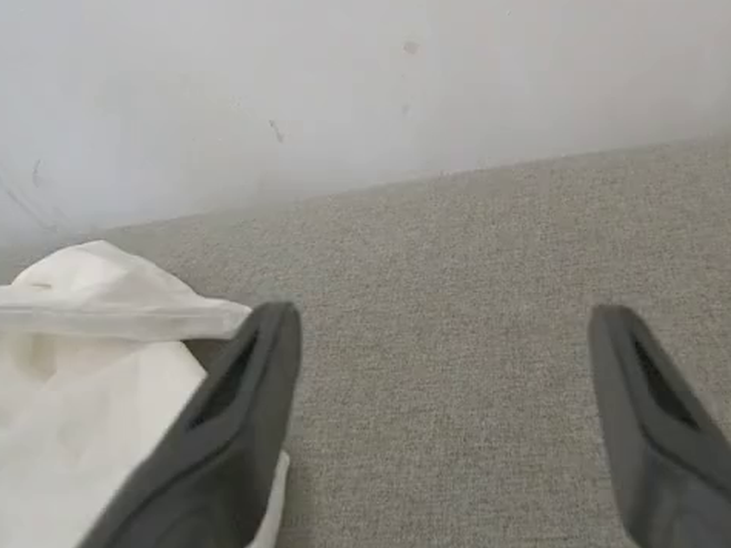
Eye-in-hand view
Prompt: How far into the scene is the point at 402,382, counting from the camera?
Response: Roughly 31.4 centimeters

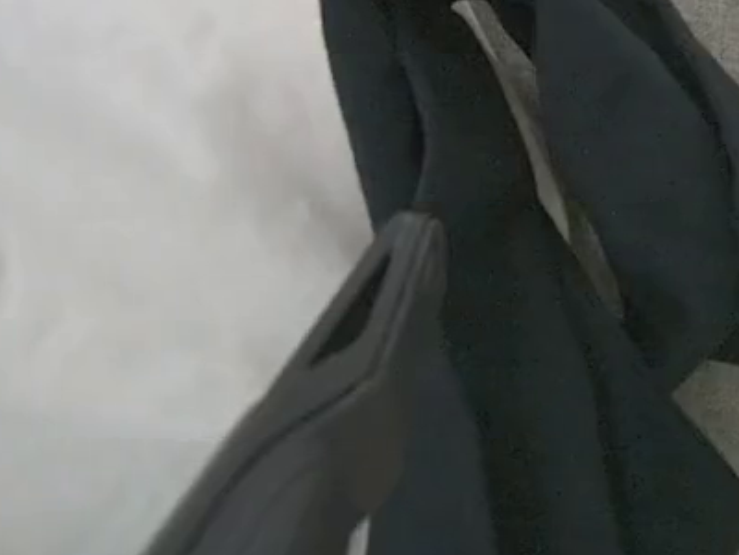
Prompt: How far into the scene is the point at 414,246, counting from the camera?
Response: Roughly 10.4 centimeters

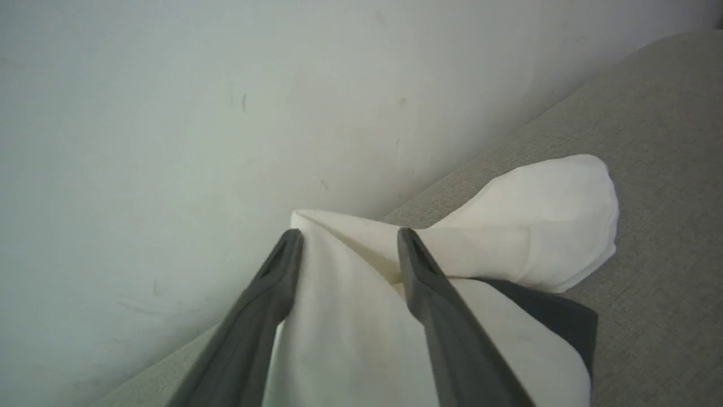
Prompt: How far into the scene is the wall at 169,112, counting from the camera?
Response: Roughly 21.9 centimeters

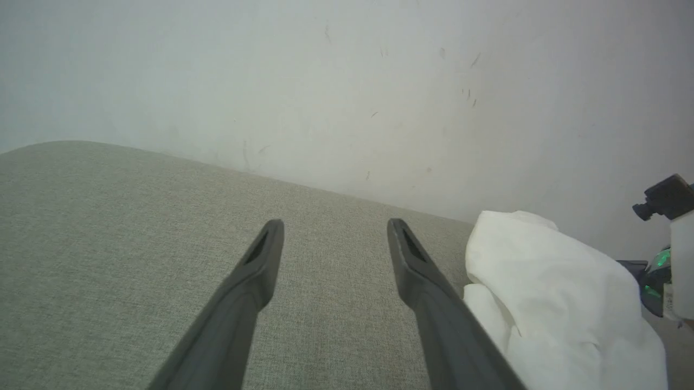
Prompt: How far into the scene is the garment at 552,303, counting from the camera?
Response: Roughly 20.1 centimeters

